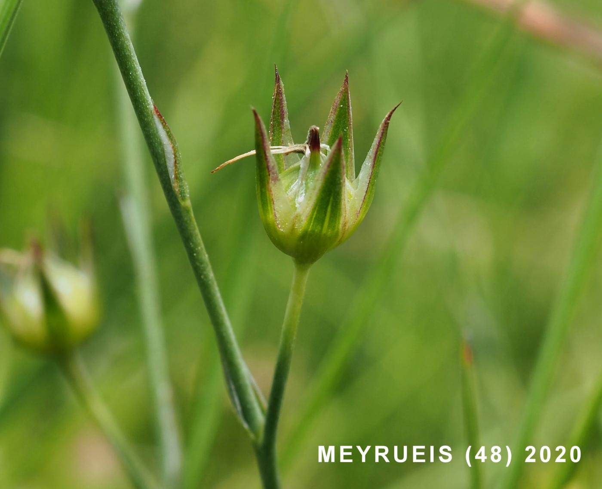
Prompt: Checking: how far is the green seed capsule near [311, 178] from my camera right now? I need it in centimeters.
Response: 3.9cm.

